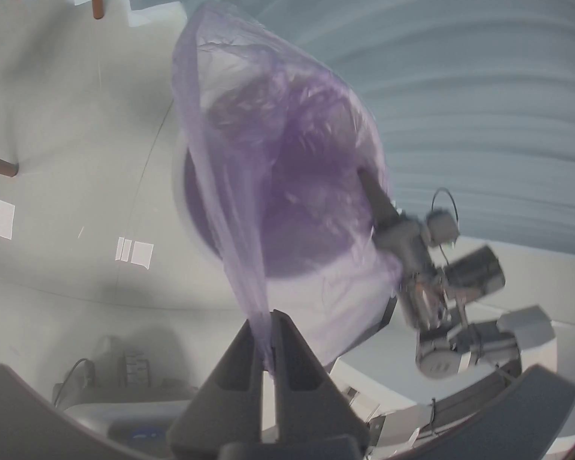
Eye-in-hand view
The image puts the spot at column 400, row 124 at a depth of 537 mm.
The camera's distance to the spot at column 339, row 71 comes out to 434 mm.
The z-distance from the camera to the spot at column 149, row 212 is 384 mm.
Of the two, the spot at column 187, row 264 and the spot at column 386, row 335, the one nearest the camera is the spot at column 187, row 264.
